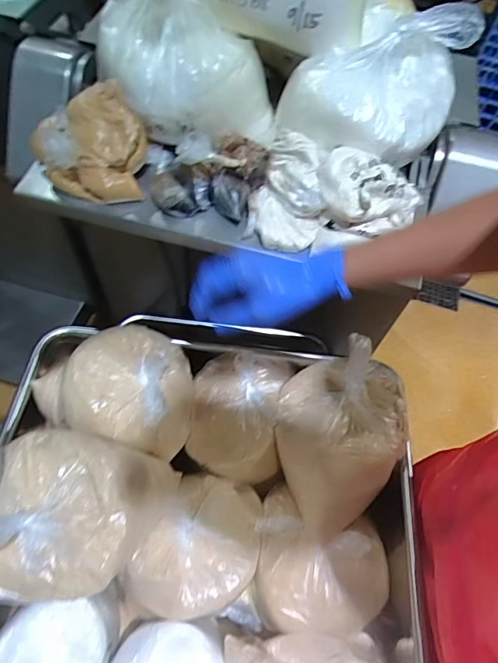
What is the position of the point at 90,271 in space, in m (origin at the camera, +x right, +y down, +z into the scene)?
(-0.492, -0.185, 1.366)

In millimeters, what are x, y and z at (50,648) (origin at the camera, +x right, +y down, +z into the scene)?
(-294, 469, 652)

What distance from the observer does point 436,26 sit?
58.1cm

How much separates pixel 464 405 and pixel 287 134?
135.8 centimetres

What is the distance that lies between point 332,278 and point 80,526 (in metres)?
0.44

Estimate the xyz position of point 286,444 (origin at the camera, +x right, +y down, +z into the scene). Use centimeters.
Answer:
(6.3, 19.2, 74.9)

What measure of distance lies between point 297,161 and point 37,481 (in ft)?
1.81

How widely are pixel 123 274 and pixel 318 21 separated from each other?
0.91 metres

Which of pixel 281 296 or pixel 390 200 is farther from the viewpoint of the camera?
pixel 390 200

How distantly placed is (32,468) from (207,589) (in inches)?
12.90

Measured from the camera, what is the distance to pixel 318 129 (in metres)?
0.60

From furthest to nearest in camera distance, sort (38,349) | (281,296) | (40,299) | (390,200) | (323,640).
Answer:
(40,299) > (38,349) > (323,640) > (390,200) > (281,296)

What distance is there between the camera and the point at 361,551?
0.72m

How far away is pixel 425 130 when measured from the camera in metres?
0.64

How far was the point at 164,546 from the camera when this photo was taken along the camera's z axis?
2.330 feet

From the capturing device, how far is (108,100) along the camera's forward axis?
0.62 metres

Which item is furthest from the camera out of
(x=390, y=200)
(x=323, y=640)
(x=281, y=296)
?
(x=323, y=640)

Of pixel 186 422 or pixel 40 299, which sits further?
pixel 40 299

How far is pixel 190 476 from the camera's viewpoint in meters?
0.78

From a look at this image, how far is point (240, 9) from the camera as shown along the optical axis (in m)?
0.61

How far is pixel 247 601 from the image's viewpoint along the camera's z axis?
2.762ft

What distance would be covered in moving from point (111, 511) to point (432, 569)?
1.409ft

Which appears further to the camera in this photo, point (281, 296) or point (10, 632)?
point (10, 632)
